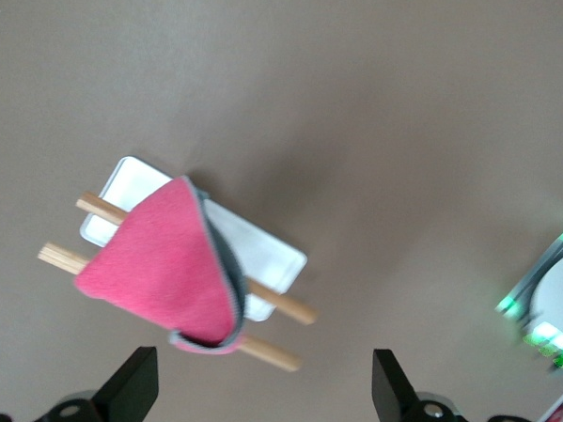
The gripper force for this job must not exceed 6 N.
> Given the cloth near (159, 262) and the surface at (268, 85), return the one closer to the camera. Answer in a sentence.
I'd say the cloth near (159, 262).
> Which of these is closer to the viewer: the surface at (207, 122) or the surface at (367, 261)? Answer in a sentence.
The surface at (207, 122) is nearer.
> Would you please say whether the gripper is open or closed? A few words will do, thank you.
The gripper is open
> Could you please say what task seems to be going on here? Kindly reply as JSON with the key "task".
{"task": "picking up or arranging a pink cloth"}
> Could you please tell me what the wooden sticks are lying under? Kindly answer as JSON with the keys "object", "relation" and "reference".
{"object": "wooden sticks", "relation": "under", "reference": "pink cloth"}
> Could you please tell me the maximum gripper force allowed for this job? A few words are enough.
6 N
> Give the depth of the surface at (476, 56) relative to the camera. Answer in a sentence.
The surface at (476, 56) sits about 16.9 in away.
